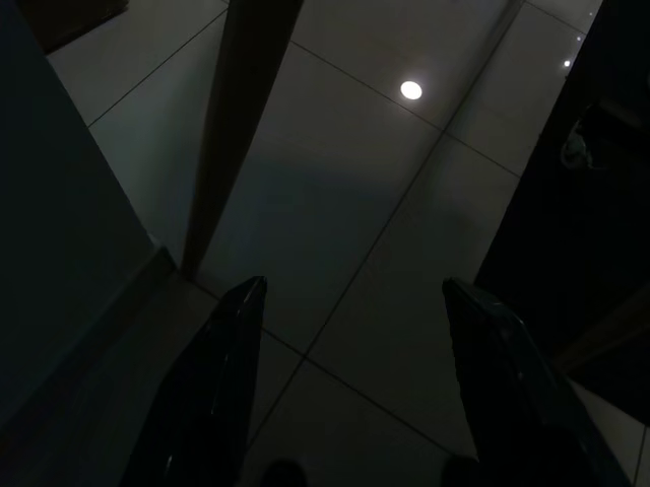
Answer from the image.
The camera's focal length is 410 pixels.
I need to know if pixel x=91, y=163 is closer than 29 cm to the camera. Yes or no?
no
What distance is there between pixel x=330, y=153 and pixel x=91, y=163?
Around 55.6 cm.
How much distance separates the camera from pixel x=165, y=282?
Approximately 74.6 cm.
